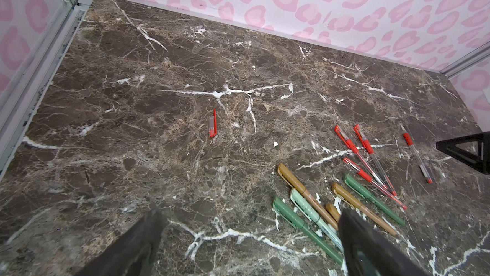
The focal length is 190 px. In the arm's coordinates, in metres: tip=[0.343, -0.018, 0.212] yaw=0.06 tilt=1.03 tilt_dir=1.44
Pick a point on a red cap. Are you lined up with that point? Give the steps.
Red cap: pixel (212, 124)
Going straight down, the gripper lands at: (207, 225)
Error right in the picture ~ -0.008 m (measured in the arm's xy plane; from this camera angle, the point appears right of the landing spot)
Error up in the picture ~ 0.146 m
Picture right, in the arm's axes = (cos(yaw), sin(yaw)) = (cos(0.06), sin(0.06)) = (0.998, 0.060)
Picture up, in the arm's axes = (-sin(yaw), cos(yaw)) = (-0.060, 0.998)
Move = error right * picture right + error up * picture up = -0.008 * (0.998, 0.060) + 0.146 * (-0.060, 0.998) = (-0.017, 0.145) m
New position = tip + move = (0.343, -0.018) + (-0.017, 0.145) = (0.326, 0.127) m
Length of the move = sqrt((-0.017)**2 + 0.145**2) = 0.146 m
Lined up (within 0.02 m)? 0.146 >= 0.02, so no
